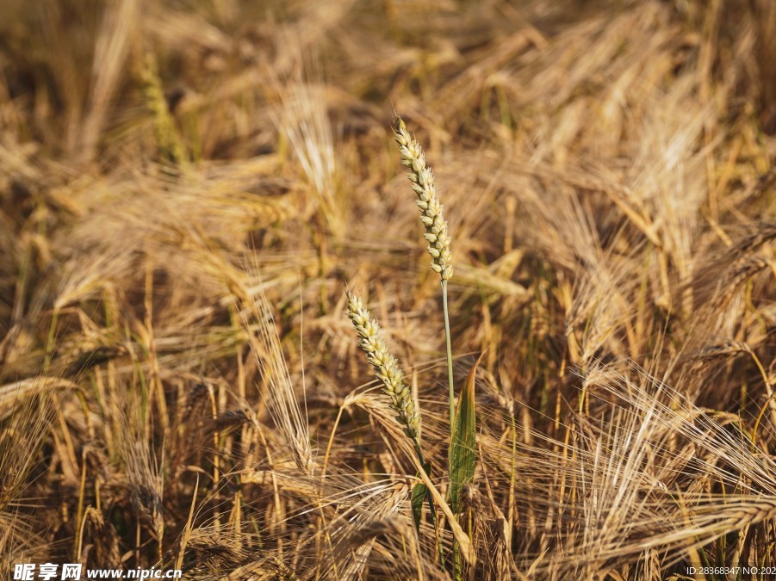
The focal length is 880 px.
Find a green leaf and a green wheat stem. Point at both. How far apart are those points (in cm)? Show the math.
Green leaf: at (463, 441), depth ≈ 50.3 cm
Green wheat stem: at (448, 349), depth ≈ 47.6 cm
Offset across the image ≈ 5.5 cm
Depth offset = 50.3 − 47.6 = 2.7 cm
Total distance = √(offset across the image² + depth offset²) = √(5.5² + 2.7²) = 6.1 cm
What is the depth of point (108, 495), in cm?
65.3
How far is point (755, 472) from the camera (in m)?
0.516
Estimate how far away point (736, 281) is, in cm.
64.0
